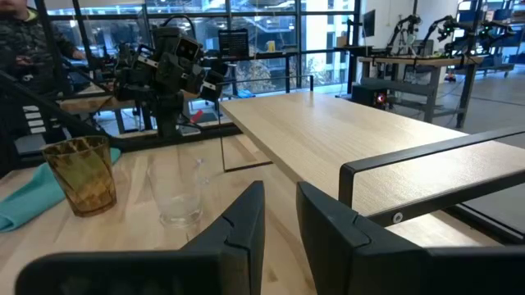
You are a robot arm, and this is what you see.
Aligning the TCP with the cup @ (x=77, y=156) requires a shift to the left.
Counting only the direction the gripper points, the cup @ (x=77, y=156) is ahead of the jaw tips by 26.0 centimeters.
